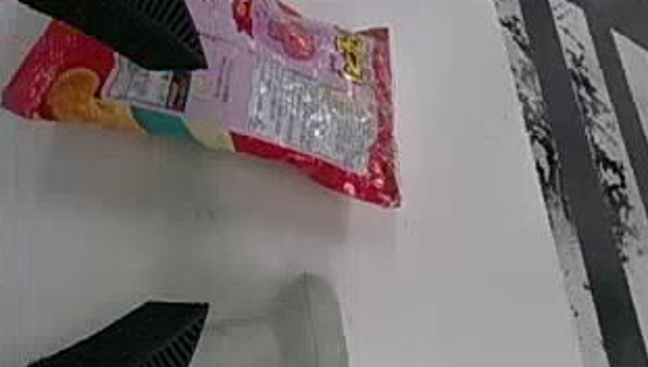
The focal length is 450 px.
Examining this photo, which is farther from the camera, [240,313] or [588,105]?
[588,105]

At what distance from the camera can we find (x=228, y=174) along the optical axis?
1.046 ft

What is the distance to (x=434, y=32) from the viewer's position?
0.505m

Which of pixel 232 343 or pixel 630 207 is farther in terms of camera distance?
pixel 630 207

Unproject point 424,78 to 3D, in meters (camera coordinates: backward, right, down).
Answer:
(-0.467, 0.106, -0.110)

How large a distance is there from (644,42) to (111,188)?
3.970 meters

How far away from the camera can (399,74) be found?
17.64 inches

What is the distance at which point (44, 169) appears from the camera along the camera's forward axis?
0.265 metres

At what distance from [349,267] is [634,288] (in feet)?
7.106

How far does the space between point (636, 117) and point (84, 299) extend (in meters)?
3.159

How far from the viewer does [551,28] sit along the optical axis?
7.841ft

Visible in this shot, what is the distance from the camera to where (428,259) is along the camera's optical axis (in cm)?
38.2

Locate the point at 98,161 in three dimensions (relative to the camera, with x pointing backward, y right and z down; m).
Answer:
(-0.281, -0.132, -0.013)

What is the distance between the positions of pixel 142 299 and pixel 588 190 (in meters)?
2.205

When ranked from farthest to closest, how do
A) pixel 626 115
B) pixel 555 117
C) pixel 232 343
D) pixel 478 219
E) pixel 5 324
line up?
pixel 626 115
pixel 555 117
pixel 478 219
pixel 232 343
pixel 5 324

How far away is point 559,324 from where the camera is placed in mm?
440

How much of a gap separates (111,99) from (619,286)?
2.221m

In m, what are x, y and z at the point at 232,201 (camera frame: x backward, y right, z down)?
(-0.314, -0.061, 0.012)

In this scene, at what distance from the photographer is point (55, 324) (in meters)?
0.244

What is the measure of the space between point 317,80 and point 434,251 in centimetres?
18.0

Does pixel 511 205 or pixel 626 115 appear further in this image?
pixel 626 115

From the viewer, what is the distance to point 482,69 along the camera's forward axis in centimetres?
52.9

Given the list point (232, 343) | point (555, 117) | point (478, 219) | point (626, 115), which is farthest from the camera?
point (626, 115)
